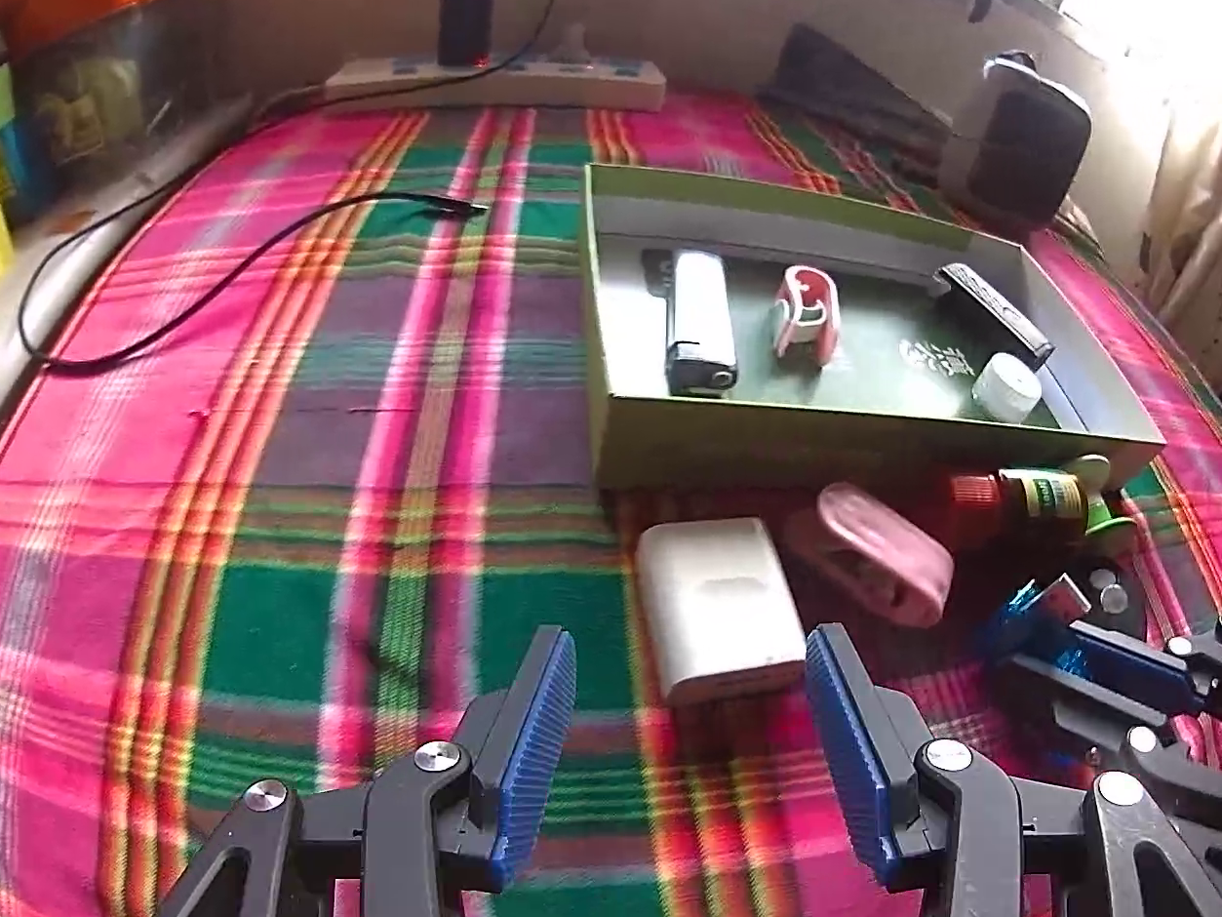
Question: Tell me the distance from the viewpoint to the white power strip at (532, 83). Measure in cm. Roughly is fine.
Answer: 35 centimetres

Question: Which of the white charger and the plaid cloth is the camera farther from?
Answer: the plaid cloth

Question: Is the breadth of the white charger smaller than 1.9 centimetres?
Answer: no

